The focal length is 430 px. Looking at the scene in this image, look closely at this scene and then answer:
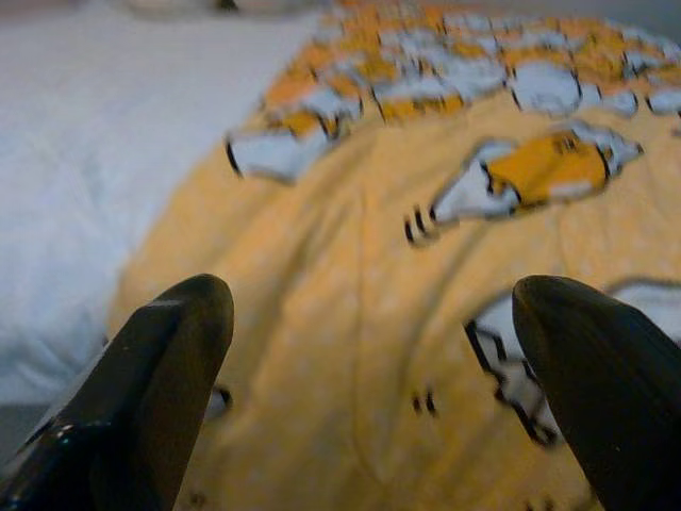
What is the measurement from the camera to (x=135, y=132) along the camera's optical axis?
1.685ft

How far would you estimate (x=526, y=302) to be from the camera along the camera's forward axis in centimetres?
9.8

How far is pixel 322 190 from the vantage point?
1.145 feet

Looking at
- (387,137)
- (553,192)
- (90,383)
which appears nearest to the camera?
(90,383)

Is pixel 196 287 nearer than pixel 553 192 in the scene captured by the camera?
Yes

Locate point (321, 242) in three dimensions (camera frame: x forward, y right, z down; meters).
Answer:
(0.313, -0.014, -0.006)

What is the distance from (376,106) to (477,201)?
0.237 meters

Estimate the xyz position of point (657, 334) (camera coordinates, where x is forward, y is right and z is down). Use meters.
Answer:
(0.069, 0.050, 0.014)

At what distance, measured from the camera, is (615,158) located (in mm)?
426

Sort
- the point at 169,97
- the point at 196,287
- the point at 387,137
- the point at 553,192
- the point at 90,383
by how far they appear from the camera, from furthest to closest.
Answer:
the point at 169,97
the point at 387,137
the point at 553,192
the point at 196,287
the point at 90,383

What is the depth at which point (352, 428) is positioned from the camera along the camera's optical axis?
0.282 m

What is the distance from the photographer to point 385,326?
28.6 cm

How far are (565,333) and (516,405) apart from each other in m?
0.235

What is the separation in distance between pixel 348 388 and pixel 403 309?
62 mm

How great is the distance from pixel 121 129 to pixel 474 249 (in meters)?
0.440

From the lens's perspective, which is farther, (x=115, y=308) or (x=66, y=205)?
(x=66, y=205)

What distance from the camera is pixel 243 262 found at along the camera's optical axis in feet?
1.004

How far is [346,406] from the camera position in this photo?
0.277m

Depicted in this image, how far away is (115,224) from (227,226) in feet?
0.336

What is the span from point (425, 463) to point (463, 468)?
2.8cm

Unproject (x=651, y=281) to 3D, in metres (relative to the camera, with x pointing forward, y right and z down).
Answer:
(0.307, 0.221, 0.023)

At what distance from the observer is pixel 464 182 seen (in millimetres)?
374

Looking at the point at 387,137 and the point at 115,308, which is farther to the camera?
the point at 387,137
